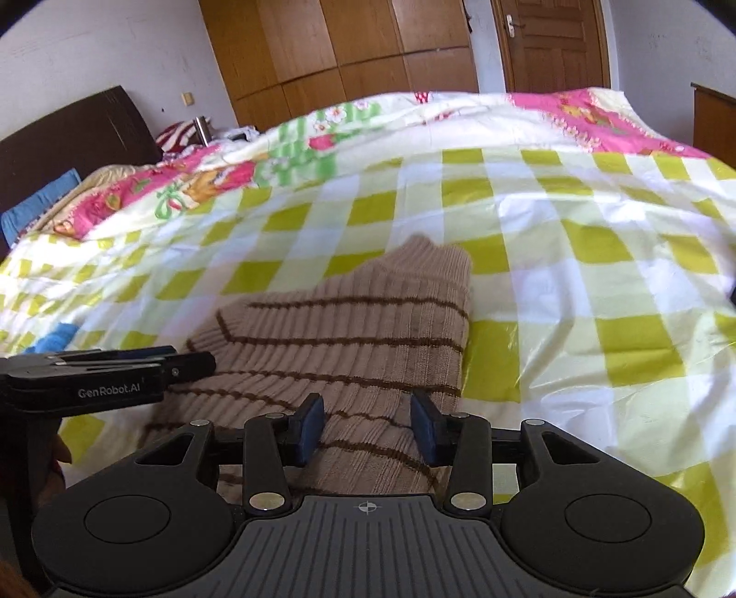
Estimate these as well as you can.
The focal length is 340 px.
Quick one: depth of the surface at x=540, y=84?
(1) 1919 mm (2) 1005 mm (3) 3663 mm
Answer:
1
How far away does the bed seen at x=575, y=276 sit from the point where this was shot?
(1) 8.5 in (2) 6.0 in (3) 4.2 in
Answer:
1
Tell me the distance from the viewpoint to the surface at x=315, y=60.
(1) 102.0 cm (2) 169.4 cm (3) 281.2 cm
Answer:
2
